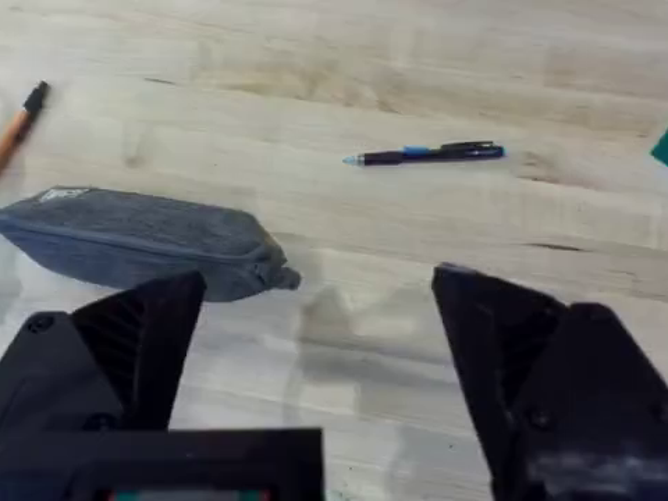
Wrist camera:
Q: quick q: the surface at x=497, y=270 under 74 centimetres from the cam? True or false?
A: True.
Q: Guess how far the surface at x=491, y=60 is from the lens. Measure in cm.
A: Roughly 48.5 centimetres.
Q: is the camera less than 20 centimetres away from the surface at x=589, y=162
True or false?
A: False.
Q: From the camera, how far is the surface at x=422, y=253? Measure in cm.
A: Roughly 46.8 centimetres.
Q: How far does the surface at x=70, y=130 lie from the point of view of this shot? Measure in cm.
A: Roughly 49.1 centimetres.
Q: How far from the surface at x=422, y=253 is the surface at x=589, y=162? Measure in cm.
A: Roughly 17.4 centimetres.
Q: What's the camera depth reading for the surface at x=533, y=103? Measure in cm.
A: Roughly 47.9 centimetres.
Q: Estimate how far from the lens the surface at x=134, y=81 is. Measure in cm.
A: Roughly 49.4 centimetres.
